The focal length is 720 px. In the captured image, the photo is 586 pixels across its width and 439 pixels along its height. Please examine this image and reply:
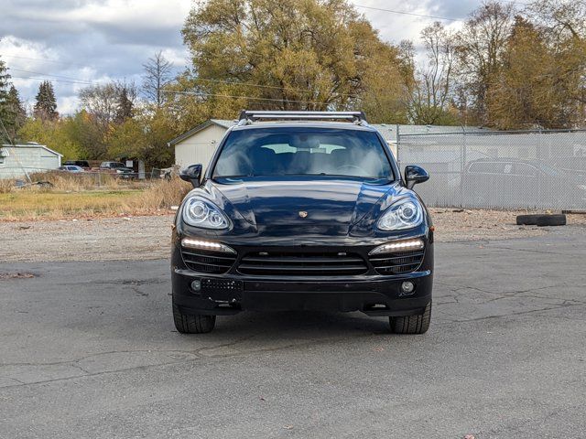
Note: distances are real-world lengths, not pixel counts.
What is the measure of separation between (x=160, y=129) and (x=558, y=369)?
59.3m

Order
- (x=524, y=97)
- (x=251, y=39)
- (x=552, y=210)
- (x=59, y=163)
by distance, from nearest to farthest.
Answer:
(x=552, y=210)
(x=524, y=97)
(x=251, y=39)
(x=59, y=163)

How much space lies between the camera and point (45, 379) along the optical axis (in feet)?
15.5

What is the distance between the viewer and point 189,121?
58688 millimetres

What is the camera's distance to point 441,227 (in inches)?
674

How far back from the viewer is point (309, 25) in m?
56.3

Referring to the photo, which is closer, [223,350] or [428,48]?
[223,350]

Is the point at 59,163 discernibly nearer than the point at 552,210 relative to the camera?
No

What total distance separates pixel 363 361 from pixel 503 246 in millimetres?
8368

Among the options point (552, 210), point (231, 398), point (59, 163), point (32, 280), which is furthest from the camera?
point (59, 163)

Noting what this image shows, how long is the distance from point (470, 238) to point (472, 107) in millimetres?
43767

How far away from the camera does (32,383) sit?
4605 millimetres

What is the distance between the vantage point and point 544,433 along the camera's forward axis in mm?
3695

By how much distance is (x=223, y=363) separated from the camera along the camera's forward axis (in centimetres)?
507

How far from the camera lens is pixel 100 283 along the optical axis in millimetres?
8797

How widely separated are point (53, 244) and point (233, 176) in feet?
28.3

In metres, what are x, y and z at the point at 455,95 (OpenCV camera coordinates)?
(12.85, -9.81, 56.56)

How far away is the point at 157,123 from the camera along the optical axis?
59906mm

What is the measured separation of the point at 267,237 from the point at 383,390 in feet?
4.69

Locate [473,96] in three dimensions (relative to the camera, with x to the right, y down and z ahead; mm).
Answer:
(14190, -9664, 56125)

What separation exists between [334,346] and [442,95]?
52.5m

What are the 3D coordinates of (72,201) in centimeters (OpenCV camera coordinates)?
(-958, -78, 3111)

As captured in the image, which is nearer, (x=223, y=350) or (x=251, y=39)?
(x=223, y=350)
